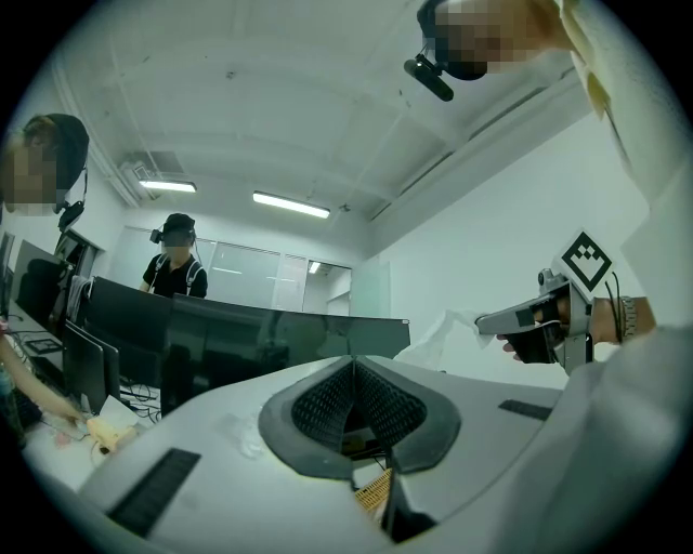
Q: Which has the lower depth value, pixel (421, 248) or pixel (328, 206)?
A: pixel (421, 248)
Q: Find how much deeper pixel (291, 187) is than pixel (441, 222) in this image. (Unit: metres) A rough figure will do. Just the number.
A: 1.0
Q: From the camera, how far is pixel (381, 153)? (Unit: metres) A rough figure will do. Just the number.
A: 2.2
